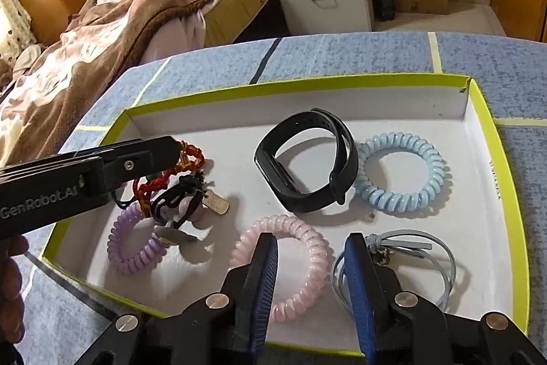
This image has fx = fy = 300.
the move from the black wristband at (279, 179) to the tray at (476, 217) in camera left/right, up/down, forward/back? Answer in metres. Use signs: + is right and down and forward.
(0.103, 0.020, -0.020)
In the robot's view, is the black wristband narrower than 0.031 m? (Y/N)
N
